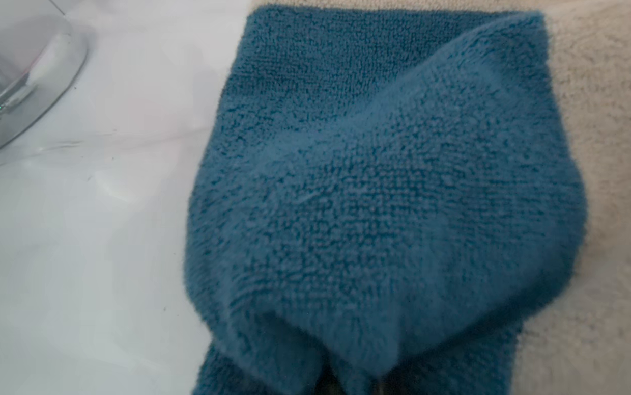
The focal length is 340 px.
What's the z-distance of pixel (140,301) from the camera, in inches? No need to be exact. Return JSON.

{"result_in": 6}

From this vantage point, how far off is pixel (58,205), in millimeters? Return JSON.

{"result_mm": 218}

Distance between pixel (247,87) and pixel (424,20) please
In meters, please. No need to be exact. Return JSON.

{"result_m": 0.06}

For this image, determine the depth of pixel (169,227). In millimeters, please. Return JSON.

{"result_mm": 177}

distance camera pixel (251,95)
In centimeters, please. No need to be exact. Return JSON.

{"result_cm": 11}

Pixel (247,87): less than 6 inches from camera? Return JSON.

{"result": true}

